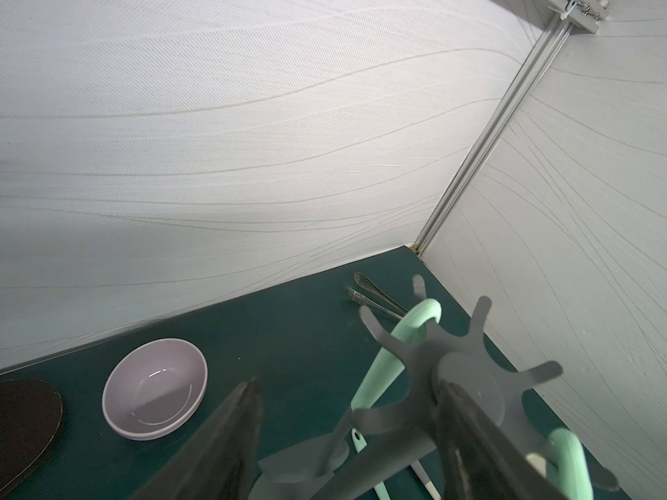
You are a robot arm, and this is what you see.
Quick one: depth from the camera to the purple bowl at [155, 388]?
412 millimeters
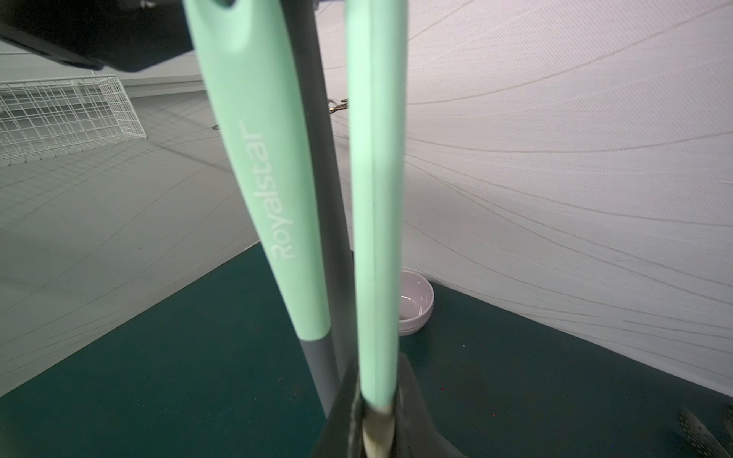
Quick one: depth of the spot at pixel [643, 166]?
310 millimeters
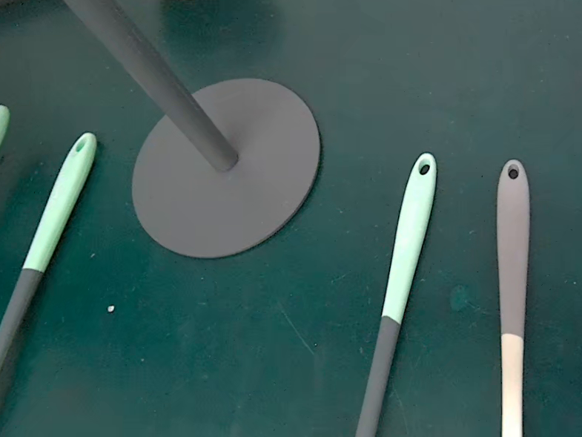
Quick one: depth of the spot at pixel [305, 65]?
417 millimeters
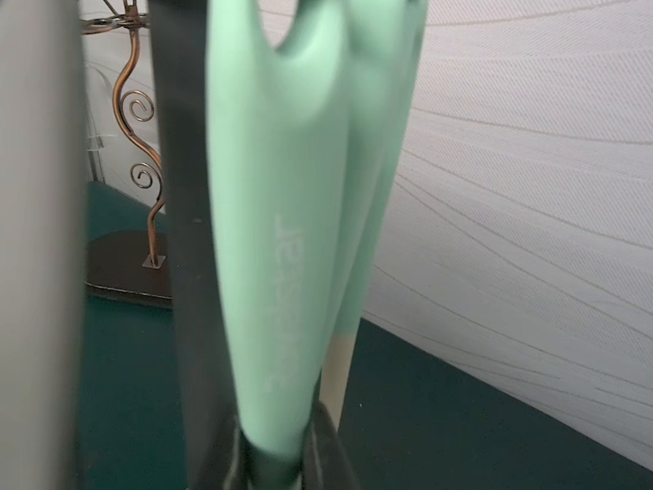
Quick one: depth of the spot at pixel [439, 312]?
536 millimeters
